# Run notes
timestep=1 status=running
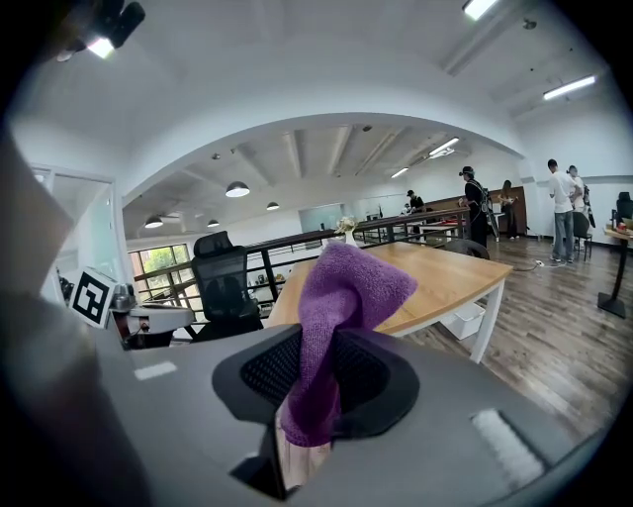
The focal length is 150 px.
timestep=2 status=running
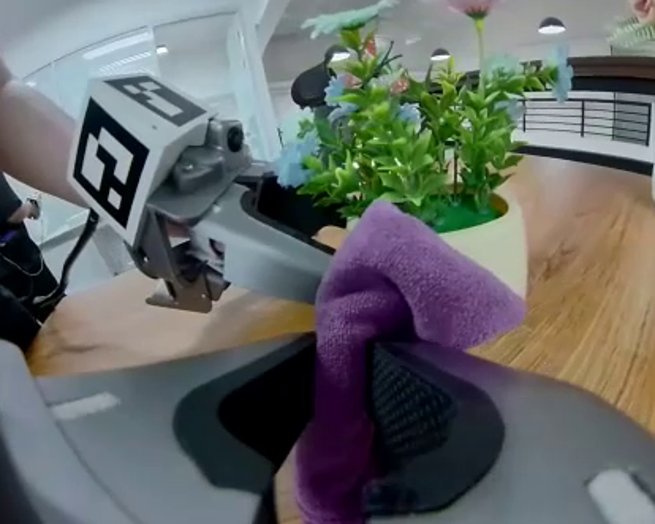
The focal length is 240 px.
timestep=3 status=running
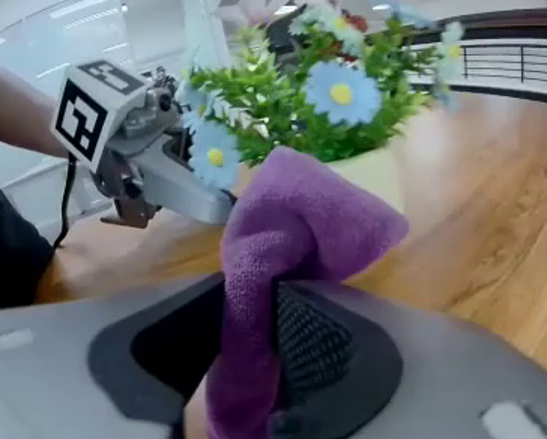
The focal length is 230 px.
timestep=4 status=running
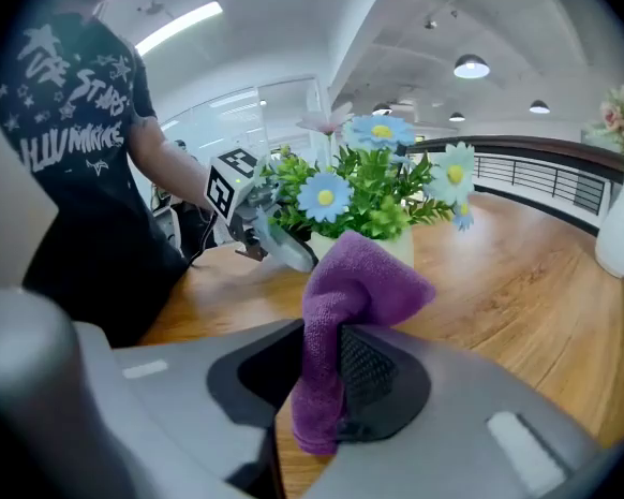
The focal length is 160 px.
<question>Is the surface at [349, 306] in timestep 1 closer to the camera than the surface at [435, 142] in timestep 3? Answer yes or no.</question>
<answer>Yes.</answer>
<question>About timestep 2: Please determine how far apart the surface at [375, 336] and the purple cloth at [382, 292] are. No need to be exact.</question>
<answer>Roughly 2 cm.</answer>
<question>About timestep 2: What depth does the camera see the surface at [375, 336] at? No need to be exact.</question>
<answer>Roughly 10 cm.</answer>
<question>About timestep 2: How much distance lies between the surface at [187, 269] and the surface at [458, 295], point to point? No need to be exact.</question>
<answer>Roughly 14 cm.</answer>
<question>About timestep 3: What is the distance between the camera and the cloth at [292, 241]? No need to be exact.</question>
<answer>Roughly 11 cm.</answer>
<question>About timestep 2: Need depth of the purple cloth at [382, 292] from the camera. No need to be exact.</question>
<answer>Roughly 10 cm.</answer>
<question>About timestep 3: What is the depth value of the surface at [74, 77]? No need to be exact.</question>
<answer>Roughly 11 cm.</answer>
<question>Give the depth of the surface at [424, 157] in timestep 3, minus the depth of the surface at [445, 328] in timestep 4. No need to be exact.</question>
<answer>15 cm.</answer>
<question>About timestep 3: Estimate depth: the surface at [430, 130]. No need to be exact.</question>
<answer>Roughly 34 cm.</answer>
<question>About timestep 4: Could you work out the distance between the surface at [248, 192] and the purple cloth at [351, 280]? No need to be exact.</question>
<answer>Roughly 16 cm.</answer>
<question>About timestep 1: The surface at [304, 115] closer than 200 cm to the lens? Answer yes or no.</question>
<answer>Yes.</answer>
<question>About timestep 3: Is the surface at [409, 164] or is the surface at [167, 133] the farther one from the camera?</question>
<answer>The surface at [409, 164].</answer>
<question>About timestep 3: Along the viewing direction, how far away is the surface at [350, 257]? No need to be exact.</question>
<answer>Roughly 11 cm.</answer>
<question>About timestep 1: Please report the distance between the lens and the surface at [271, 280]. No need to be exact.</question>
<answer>Roughly 143 cm.</answer>
